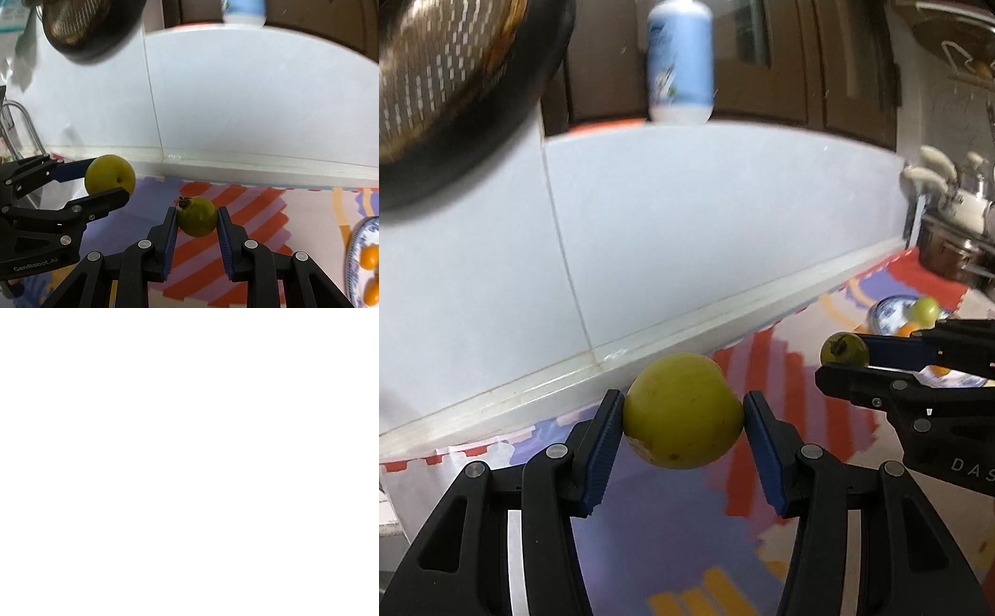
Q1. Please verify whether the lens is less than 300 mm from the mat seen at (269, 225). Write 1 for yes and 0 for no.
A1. 1

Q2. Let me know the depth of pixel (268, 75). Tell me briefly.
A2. Maybe 183 mm.

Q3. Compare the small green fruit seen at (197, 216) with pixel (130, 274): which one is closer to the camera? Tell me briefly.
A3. That's pixel (130, 274).

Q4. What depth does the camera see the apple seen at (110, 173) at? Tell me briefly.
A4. 133 mm or so.

